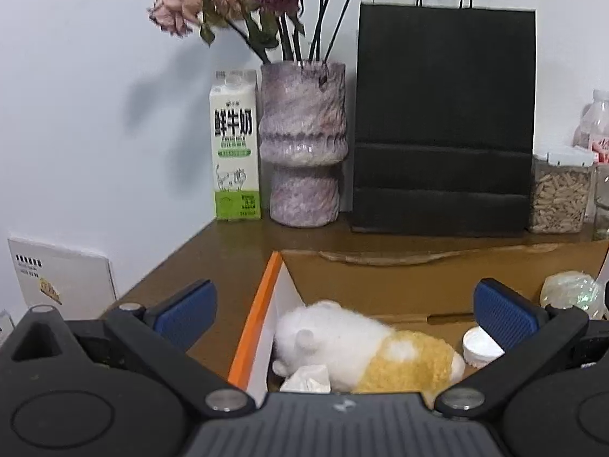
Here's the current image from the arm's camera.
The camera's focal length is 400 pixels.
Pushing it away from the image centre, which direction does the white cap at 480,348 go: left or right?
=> Right
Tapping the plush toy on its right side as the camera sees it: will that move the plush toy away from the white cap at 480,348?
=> Yes
